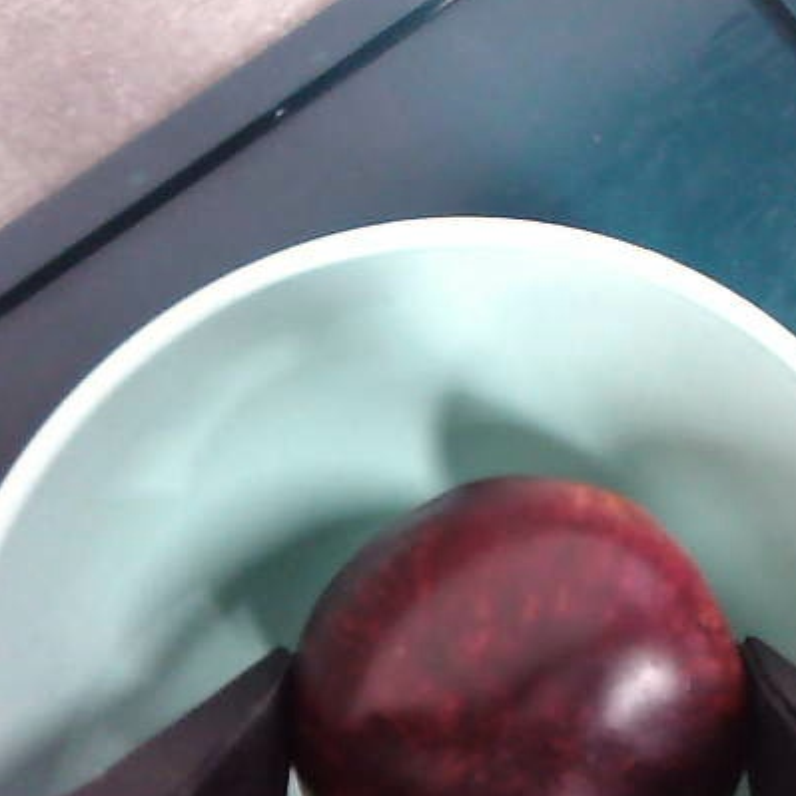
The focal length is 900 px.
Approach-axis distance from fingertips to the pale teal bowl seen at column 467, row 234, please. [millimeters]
10mm.

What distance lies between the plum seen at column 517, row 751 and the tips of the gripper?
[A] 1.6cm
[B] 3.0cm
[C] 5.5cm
[B]

